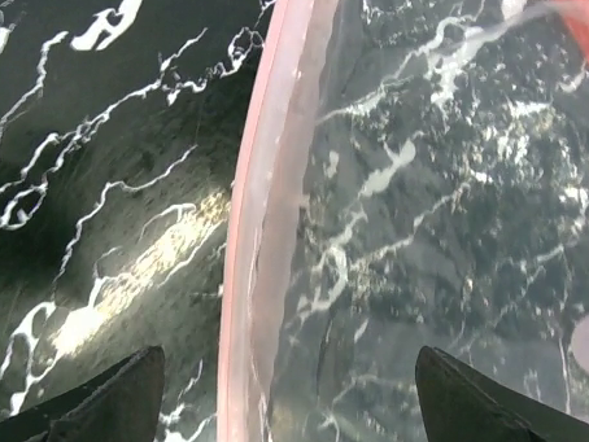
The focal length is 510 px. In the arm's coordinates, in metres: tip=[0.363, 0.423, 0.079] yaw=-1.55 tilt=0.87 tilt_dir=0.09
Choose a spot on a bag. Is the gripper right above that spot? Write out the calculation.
Bag: pixel (468, 179)
Where the gripper would land: (303, 338)
Offset right in the picture ≈ 0.067 m
Offset up in the picture ≈ 0.065 m
Picture right, in the arm's axes = (cos(yaw), sin(yaw)) = (cos(-1.55), sin(-1.55)) = (0.021, -1.000)
Picture up, in the arm's axes = (-sin(yaw), cos(yaw)) = (1.000, 0.021)
Move = offset right × picture right + offset up × picture up = 0.067 × (0.021, -1.000) + 0.065 × (1.000, 0.021) = (0.066, -0.066) m
New position = tip + move = (0.363, 0.423) + (0.066, -0.066) = (0.429, 0.357) m
Distance to move = √(0.066² + (-0.066)²) = 0.093 m
Lined up (within 0.02 m)? 0.093 ≥ 0.02, so no
